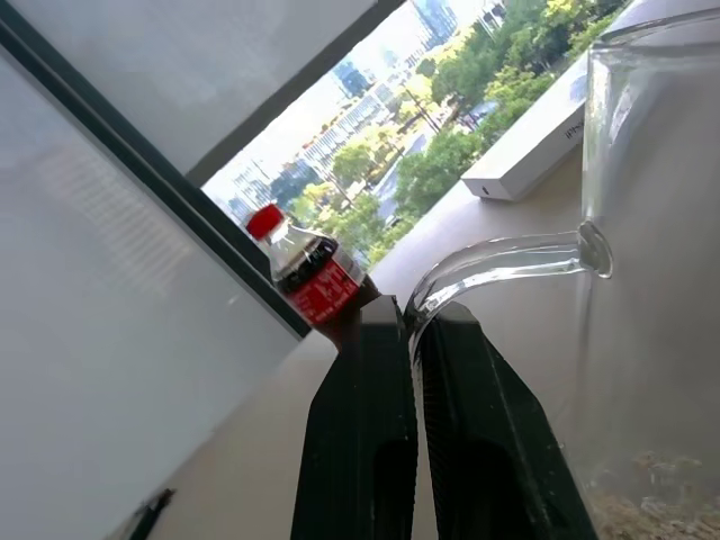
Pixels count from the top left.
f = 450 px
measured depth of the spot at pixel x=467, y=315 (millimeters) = 82
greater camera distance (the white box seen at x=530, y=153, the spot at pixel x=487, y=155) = spot at pixel x=487, y=155
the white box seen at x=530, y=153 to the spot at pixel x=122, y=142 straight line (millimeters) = 628
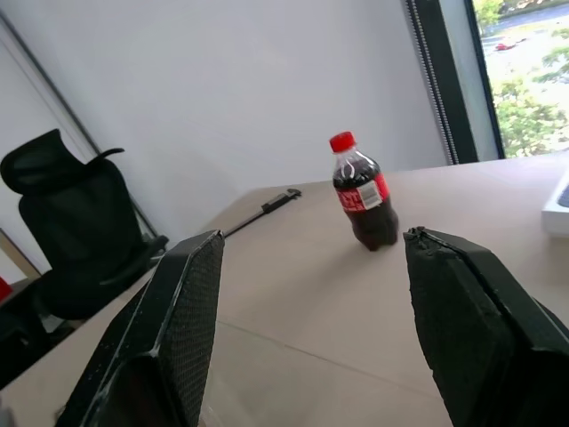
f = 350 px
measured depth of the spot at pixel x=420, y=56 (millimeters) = 721
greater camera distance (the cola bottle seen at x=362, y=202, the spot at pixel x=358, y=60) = spot at pixel x=358, y=60
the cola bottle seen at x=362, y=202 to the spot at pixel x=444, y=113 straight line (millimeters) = 435
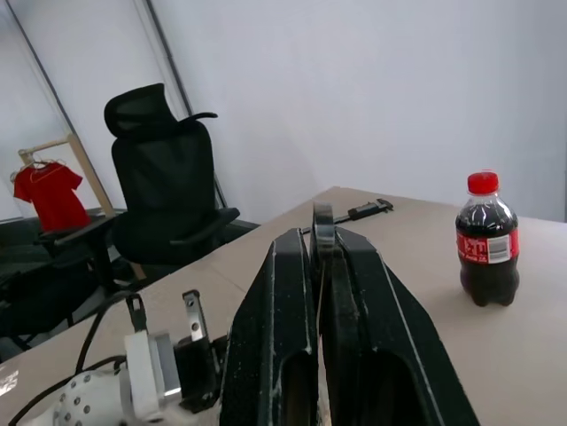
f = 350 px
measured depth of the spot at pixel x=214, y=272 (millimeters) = 663
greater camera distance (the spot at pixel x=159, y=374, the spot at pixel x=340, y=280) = spot at pixel x=159, y=374
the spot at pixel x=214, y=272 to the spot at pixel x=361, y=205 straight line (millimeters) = 328
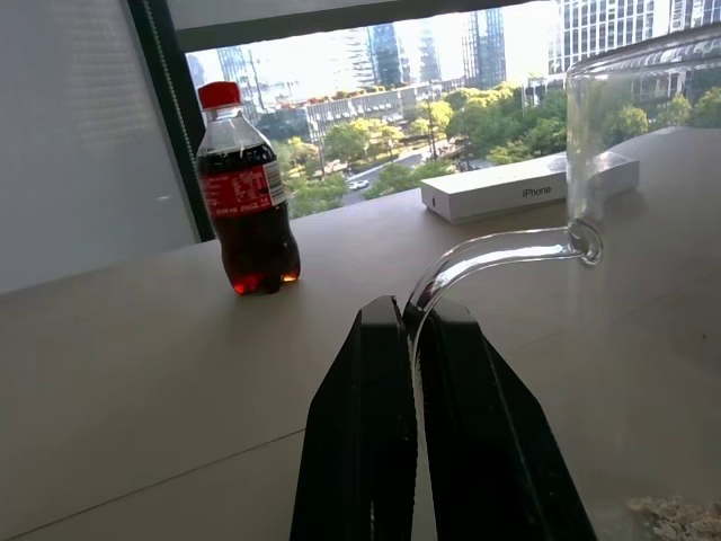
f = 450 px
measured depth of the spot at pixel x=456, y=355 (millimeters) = 71
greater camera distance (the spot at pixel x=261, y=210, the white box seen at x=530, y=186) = white box seen at x=530, y=186
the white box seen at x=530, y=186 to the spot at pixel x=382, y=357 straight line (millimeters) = 413
